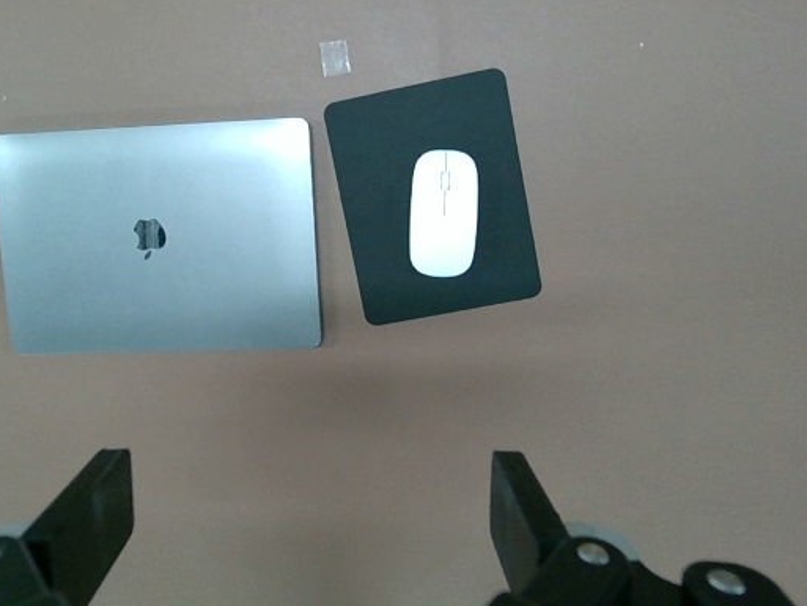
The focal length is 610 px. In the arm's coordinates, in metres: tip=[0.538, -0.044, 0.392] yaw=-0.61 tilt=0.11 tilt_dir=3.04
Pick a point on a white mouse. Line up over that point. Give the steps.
White mouse: at (441, 213)
Spot straight below the gripper: (380, 241)
Offset right in the image ≈ 0.055 m
Offset up in the image ≈ 0.026 m
Image right, in the arm's axes = (cos(yaw), sin(yaw)) = (cos(-0.61), sin(-0.61)) = (0.820, -0.573)
Image up, in the arm's axes = (-sin(yaw), cos(yaw)) = (0.573, 0.820)
Move = offset right × image right + offset up × image up = 0.055 × (0.820, -0.573) + 0.026 × (0.573, 0.820) = (0.060, -0.010) m
Target = tip + move = (0.538, -0.044) + (0.060, -0.010) = (0.598, -0.054) m
Length of the move = √(0.060² + (-0.010)²) = 0.061 m
Lined up before moving (within 0.02 m)? 0.061 ≥ 0.02, so no
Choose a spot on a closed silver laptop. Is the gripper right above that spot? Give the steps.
Closed silver laptop: at (159, 236)
Spot straight below the gripper: (380, 241)
Offset right in the image ≈ -0.203 m
Offset up in the image ≈ 0.009 m
Image right, in the arm's axes = (cos(yaw), sin(yaw)) = (cos(-0.61), sin(-0.61)) = (0.820, -0.573)
Image up, in the arm's axes = (-sin(yaw), cos(yaw)) = (0.573, 0.820)
Move = offset right × image right + offset up × image up = -0.203 × (0.820, -0.573) + 0.009 × (0.573, 0.820) = (-0.161, 0.124) m
Target = tip + move = (0.538, -0.044) + (-0.161, 0.124) = (0.377, 0.080) m
Length of the move = √((-0.161)² + 0.124²) = 0.203 m
Lined up (within 0.02 m)? 0.203 ≥ 0.02, so no
